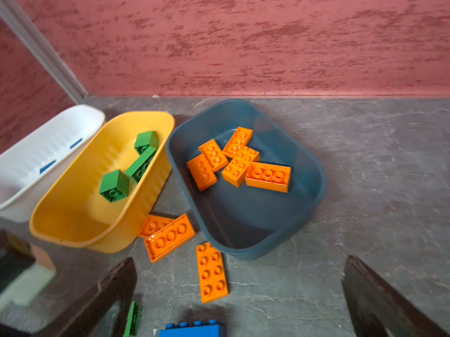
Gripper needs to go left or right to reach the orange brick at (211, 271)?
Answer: left
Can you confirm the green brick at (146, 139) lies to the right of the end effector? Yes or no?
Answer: No
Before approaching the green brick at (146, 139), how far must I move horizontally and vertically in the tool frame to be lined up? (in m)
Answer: 0.172 left and 0.083 down
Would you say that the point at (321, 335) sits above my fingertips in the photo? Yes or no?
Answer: No
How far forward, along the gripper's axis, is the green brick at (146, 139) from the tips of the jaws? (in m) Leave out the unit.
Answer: 0.323
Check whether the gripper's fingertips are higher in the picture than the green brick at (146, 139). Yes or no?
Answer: No
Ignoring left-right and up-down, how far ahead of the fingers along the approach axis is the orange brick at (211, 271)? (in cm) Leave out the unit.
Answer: 11.3
